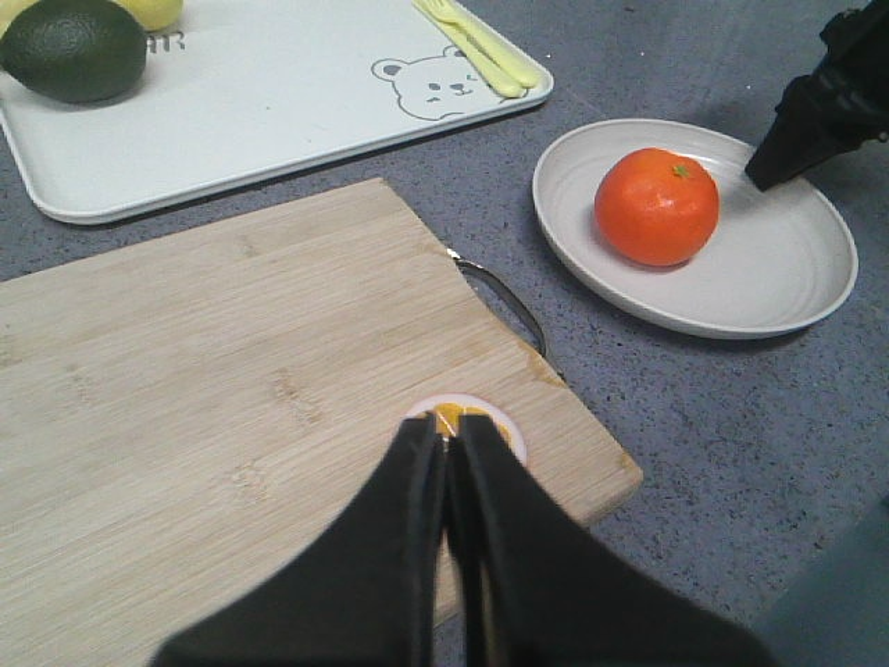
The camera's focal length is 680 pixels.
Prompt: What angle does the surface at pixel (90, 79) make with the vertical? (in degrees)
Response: around 9 degrees

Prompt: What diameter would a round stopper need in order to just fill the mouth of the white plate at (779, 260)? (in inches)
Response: around 7.5 inches

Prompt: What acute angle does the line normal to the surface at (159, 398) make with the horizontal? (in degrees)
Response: around 90 degrees

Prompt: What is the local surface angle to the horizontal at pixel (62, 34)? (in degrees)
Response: around 46 degrees

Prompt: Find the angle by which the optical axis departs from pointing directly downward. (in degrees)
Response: around 41 degrees

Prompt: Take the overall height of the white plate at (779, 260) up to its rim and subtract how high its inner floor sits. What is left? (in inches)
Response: around 1.0 inches

